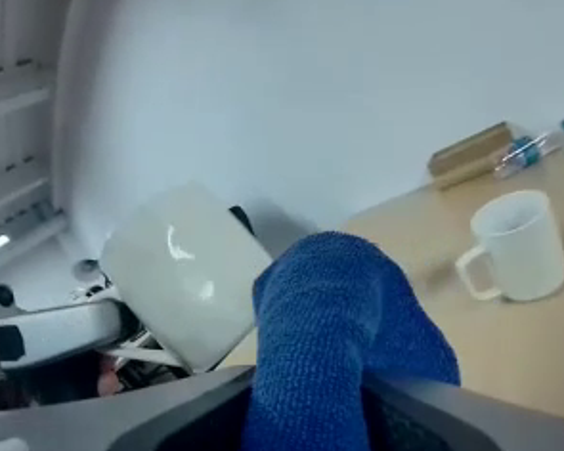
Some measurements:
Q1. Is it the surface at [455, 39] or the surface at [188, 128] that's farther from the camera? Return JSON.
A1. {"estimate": "surface at [188, 128]"}

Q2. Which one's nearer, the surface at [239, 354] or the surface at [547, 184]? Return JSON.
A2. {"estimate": "surface at [547, 184]"}

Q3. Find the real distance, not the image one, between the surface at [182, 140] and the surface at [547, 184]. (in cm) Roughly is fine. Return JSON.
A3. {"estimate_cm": 142}

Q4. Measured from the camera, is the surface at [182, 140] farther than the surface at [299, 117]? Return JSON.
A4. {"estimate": true}

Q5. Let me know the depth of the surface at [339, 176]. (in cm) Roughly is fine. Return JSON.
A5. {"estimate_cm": 99}

